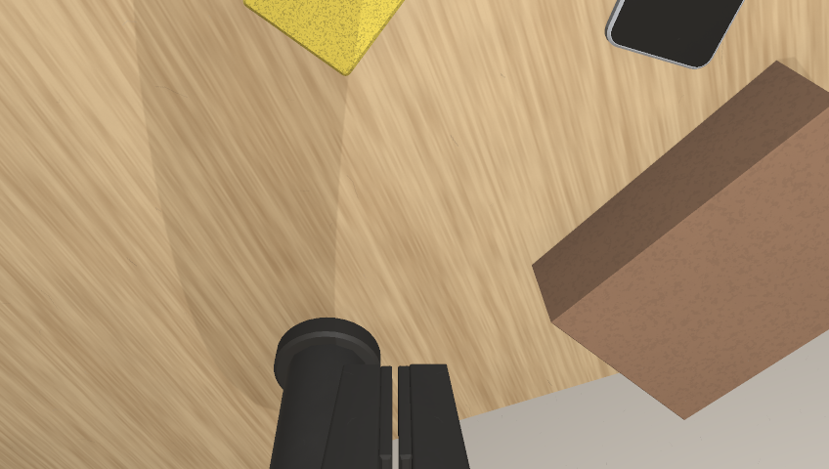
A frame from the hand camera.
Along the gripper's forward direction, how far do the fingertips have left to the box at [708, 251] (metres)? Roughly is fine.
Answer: 0.26 m
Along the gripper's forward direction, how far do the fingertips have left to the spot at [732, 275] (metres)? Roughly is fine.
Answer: 0.26 m
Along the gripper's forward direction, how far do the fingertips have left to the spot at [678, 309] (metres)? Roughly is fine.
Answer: 0.26 m
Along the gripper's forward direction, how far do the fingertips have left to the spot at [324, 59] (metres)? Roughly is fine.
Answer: 0.29 m
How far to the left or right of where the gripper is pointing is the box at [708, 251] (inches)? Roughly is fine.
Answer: 8 in right
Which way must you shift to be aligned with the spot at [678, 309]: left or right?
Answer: right
